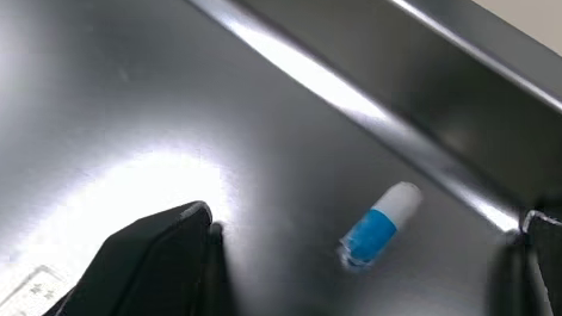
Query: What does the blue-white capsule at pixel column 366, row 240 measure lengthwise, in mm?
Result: Approx. 26 millimetres.
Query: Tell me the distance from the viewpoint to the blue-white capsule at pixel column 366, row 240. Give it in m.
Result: Approx. 0.10 metres.
